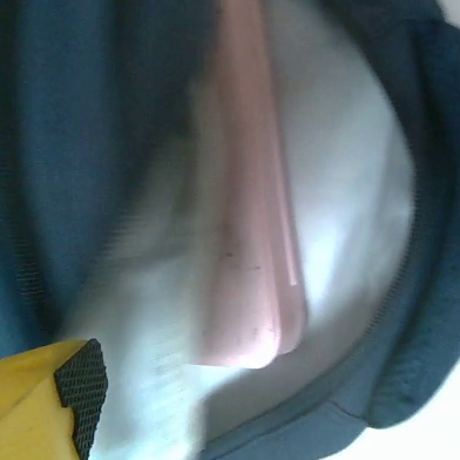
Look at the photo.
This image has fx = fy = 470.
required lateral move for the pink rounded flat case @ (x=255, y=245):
left
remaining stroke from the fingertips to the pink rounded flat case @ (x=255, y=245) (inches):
5
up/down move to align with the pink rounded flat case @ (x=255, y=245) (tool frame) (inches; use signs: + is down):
2
